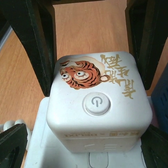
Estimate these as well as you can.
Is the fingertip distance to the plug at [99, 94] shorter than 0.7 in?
No.
